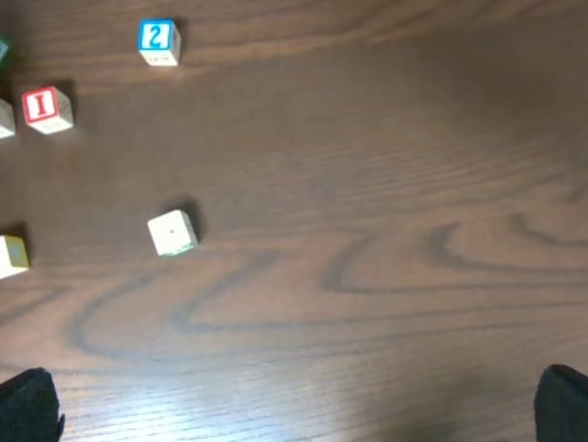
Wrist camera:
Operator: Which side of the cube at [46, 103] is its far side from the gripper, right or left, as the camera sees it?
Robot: left
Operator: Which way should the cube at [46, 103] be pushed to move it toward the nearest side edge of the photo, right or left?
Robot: left
